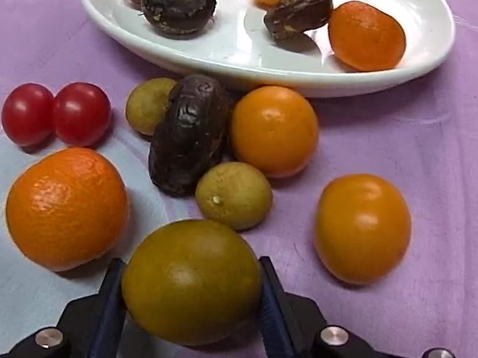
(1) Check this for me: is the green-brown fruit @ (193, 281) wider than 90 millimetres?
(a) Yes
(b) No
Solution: b
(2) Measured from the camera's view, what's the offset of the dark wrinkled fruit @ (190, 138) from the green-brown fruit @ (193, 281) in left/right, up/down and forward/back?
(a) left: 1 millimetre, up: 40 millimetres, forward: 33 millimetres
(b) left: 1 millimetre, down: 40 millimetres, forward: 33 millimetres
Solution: a
